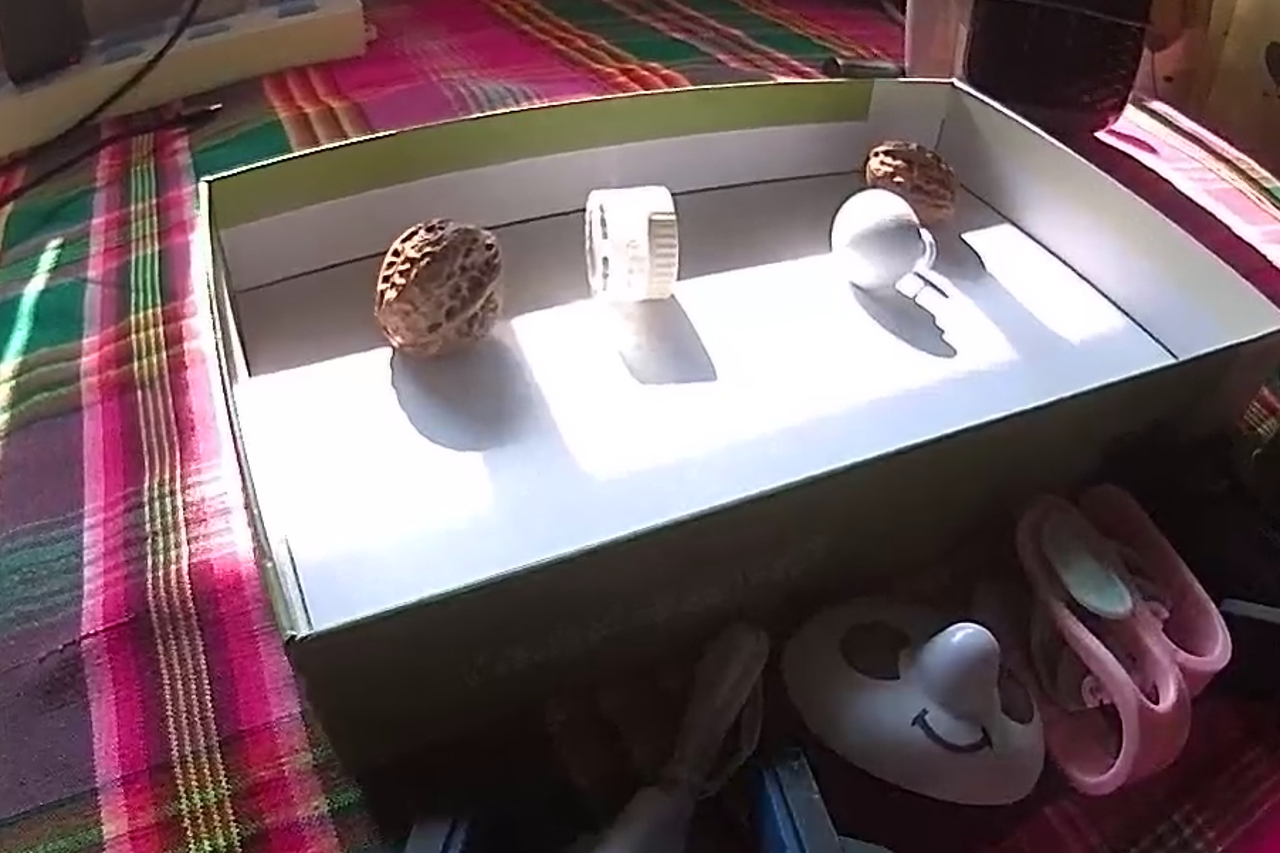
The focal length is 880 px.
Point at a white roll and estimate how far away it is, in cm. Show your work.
Position in the image: (626, 223)
Endpoints: (585, 243), (679, 243)
Span in pixels = 679 - 585 = 94 px
True span ≈ 2.1 cm
Depth = focal length · true span / span in pixels = 880 · 2.1 / 94 = 19.7 cm
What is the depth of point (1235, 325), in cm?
19.0
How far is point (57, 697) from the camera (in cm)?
13.3
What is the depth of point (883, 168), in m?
0.23
